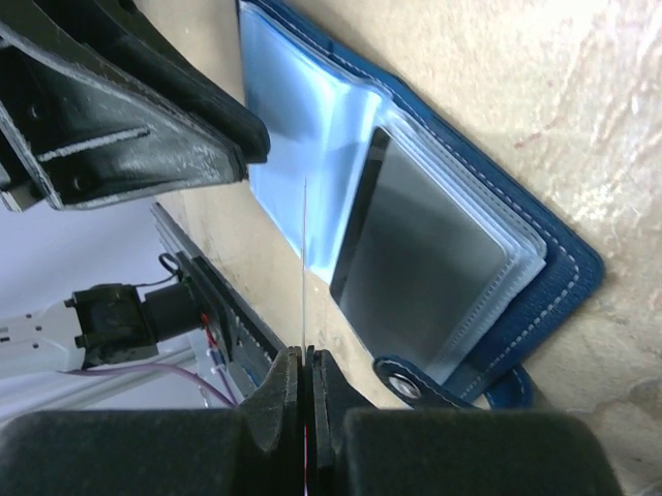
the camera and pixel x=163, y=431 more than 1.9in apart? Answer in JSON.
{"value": false}
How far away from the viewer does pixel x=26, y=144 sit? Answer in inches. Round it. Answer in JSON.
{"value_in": 6}
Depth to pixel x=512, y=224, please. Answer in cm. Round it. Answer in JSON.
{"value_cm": 10}
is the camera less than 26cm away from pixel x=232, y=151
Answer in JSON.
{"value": true}
